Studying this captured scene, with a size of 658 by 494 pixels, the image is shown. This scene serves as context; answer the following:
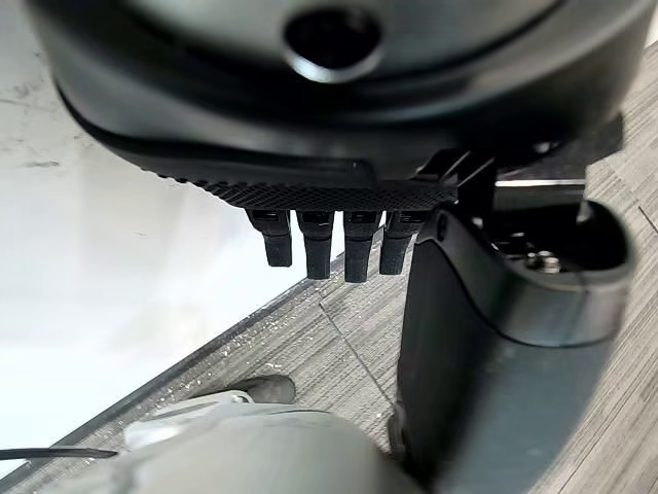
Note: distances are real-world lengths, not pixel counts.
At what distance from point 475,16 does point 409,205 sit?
1.70 inches

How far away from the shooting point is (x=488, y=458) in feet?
0.209

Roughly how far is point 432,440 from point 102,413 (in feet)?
2.036

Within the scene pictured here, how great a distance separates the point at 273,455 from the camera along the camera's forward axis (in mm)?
107

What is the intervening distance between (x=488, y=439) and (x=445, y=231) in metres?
0.042

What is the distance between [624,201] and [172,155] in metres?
1.152

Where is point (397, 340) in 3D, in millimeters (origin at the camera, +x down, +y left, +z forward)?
(162, -110, 622)

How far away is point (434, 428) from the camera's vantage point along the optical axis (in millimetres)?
69

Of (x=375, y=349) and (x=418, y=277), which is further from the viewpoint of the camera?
(x=375, y=349)

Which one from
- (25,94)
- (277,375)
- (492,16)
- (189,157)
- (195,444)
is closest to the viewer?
(492,16)

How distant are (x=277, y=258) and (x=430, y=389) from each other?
0.107m

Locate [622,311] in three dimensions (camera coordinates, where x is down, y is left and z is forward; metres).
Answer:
(0.009, -0.046, 0.050)

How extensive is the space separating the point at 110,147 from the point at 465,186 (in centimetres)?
7.0

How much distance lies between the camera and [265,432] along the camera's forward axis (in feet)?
0.403

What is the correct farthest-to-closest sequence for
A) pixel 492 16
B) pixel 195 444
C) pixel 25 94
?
pixel 25 94
pixel 195 444
pixel 492 16

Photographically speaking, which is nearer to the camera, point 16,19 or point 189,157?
point 189,157

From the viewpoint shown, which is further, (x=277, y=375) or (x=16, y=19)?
(x=277, y=375)

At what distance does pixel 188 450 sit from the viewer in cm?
13.3

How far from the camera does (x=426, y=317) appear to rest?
0.216 ft

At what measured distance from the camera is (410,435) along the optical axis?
2.97 inches

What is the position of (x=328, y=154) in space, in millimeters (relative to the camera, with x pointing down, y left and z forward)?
(-20, 3, 60)

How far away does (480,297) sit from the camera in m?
0.052

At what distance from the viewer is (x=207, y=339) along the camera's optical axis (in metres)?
0.542
